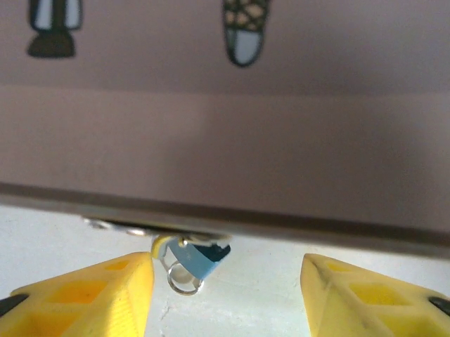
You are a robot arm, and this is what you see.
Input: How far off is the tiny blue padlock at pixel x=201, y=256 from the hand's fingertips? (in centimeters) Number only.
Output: 1.5
